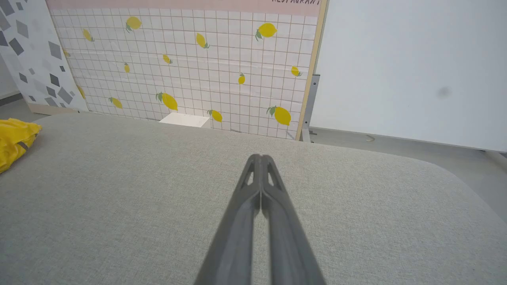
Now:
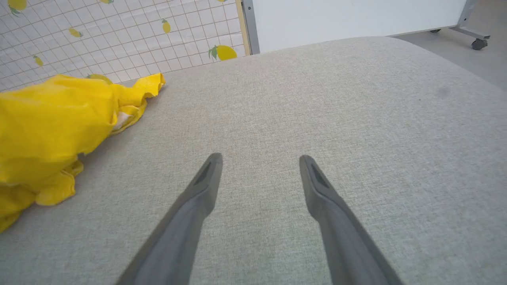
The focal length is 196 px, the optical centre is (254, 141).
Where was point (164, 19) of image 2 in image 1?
[242, 74]
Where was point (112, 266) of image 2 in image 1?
out of view
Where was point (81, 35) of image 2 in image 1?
[171, 62]
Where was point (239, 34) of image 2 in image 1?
[299, 103]
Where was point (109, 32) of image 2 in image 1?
[193, 68]
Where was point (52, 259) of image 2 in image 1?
out of view
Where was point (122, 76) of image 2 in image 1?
[188, 103]
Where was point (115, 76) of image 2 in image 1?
[182, 101]
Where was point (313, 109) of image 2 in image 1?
[377, 245]
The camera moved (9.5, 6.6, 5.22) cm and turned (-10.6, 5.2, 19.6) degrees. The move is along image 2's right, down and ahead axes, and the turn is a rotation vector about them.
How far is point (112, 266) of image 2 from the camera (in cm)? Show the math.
Match in image 1: out of view, so can't triangulate
Depth ≈ 14.0 cm
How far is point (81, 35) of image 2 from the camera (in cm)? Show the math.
Match in image 1: (171, 62)
Lens distortion: too large to triangulate
Depth ≈ 74.5 cm
